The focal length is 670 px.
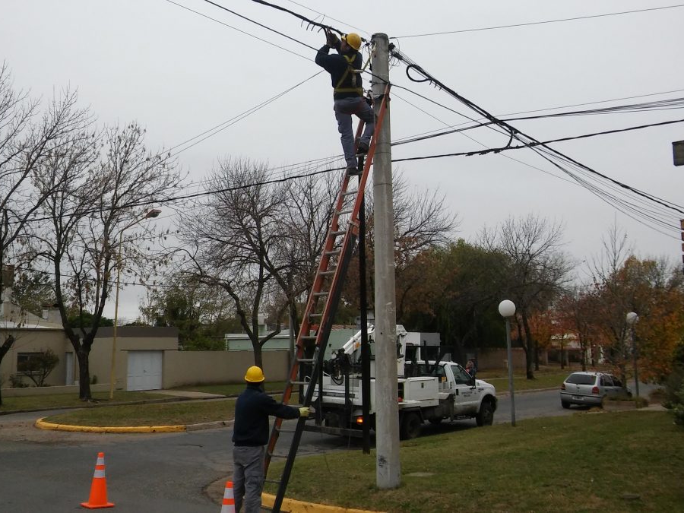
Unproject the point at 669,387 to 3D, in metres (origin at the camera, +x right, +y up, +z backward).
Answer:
(6.31, -2.51, -13.01)

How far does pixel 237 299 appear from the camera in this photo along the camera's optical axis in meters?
30.4

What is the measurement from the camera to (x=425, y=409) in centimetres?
1712

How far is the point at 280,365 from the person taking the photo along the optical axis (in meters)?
42.1

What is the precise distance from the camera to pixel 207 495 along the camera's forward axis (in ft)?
33.6

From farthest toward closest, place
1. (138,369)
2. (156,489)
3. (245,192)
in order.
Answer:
1. (138,369)
2. (245,192)
3. (156,489)

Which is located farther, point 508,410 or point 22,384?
point 22,384

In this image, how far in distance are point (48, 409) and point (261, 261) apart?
34.4 ft

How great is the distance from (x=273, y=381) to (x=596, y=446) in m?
31.7

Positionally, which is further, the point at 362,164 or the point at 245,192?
the point at 245,192

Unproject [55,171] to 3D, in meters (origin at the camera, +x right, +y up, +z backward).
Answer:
(-10.64, 3.16, -24.63)

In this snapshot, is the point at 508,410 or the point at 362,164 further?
the point at 508,410

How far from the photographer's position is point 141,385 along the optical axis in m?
35.2

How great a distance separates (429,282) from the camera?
108ft

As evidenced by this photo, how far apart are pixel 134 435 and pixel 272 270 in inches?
506

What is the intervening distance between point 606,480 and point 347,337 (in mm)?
13473

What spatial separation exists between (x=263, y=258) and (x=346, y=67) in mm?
21425

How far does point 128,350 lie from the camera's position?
114 feet

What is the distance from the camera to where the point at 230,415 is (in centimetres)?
2136

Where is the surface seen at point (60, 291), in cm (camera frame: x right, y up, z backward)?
(-1100, -137, -2595)

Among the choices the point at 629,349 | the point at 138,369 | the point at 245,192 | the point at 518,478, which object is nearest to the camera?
the point at 518,478

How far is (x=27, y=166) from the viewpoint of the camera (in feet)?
78.5

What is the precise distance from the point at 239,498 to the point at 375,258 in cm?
361
